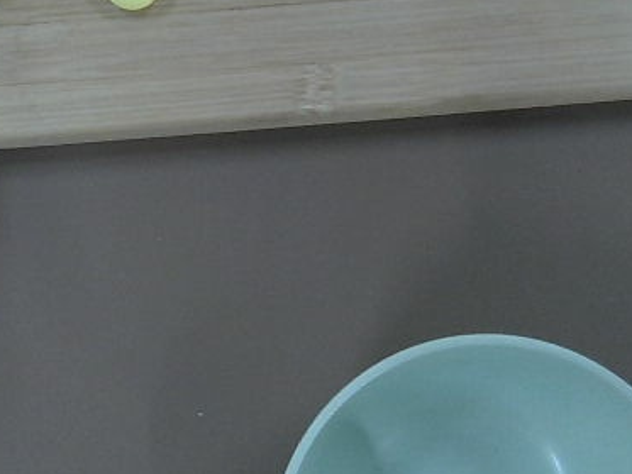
Do you think pixel (336, 408) or pixel (404, 435) is closer to the camera? pixel (336, 408)
how far away is pixel (397, 224) from the camera in this shot around 30.2 cm
What depth would a depth sensor at the camera report for pixel (136, 134)? around 29.3 cm
From the camera, how far is pixel (238, 400)? around 29.7 cm
Need depth of pixel (244, 127) from the camera. around 29.4 cm
